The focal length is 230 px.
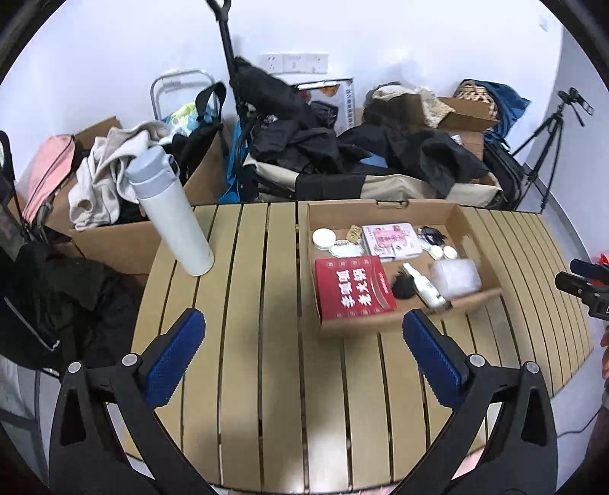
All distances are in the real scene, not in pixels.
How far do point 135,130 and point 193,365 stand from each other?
613 mm

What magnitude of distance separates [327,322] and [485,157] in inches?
31.79

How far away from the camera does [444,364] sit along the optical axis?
2.52 inches

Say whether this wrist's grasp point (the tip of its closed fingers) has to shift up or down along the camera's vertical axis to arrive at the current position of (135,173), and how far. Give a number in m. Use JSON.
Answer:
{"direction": "up", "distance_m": 0.116}

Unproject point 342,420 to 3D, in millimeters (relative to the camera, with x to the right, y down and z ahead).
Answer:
(54, 237, 245)

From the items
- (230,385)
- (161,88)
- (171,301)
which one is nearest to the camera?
(230,385)

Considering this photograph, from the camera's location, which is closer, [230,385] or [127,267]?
[230,385]

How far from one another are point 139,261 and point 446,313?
0.709 m

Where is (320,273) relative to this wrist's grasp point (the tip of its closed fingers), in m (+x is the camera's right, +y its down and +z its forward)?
(0.027, 0.010, 0.215)

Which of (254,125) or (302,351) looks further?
(254,125)

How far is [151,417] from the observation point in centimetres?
4.0

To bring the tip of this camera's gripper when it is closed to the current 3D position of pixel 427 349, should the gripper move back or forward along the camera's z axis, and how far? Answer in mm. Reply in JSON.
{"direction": "back", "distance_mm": 53}

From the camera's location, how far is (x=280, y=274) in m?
0.388

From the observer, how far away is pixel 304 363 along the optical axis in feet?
0.978

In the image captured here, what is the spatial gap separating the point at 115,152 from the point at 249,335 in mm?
497

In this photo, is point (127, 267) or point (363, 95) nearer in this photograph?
point (127, 267)

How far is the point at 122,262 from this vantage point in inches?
21.06

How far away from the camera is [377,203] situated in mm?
401

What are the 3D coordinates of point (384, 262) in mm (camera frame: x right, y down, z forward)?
(144, 34, 396)

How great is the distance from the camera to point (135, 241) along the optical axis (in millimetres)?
477

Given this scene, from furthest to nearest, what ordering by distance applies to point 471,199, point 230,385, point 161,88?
point 161,88 > point 471,199 > point 230,385

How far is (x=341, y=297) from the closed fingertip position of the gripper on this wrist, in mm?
203

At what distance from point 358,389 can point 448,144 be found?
527 millimetres

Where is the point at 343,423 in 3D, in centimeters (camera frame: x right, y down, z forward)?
(5.4, 24.1, 24.2)

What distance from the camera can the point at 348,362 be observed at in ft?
0.977

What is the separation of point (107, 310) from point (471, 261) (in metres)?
0.869

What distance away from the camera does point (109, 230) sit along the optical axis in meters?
0.446
